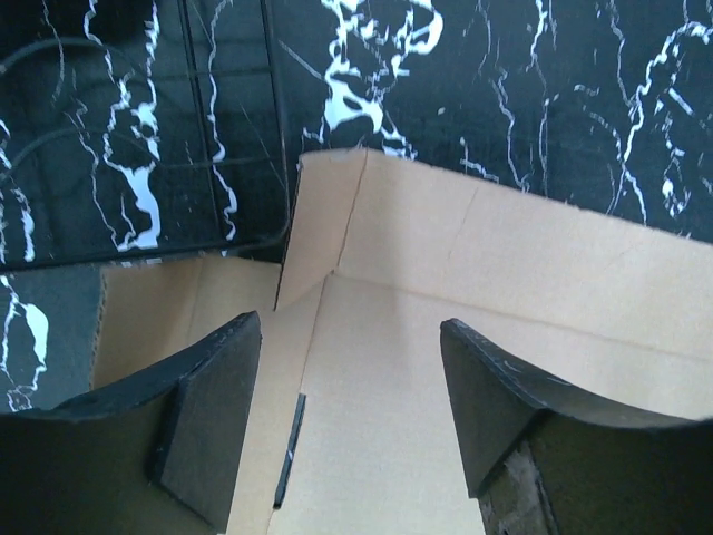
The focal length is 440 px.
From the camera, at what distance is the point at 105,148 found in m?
0.193

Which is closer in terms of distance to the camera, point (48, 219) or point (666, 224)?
point (48, 219)

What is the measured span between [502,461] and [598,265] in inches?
6.62

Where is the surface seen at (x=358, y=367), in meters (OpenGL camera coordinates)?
(0.000, -0.047, -0.213)

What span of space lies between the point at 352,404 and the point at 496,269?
3.85 inches

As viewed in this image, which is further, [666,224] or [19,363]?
[666,224]

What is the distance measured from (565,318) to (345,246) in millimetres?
119

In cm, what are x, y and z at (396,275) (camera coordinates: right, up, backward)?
(1.8, -0.2, -21.2)

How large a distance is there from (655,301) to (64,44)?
311 mm

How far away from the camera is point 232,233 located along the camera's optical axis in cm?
20.2

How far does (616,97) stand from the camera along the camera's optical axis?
0.714ft

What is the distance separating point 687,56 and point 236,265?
0.821 feet

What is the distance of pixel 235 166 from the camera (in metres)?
0.199

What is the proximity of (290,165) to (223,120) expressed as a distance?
36 millimetres

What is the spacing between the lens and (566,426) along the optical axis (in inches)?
2.53

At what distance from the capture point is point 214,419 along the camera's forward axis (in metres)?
0.105

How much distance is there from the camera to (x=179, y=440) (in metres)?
0.084

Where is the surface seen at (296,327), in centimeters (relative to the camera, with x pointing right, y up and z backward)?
(-2.9, -2.7, -20.8)

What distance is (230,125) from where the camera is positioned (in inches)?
7.79

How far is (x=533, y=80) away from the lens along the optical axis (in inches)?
8.35
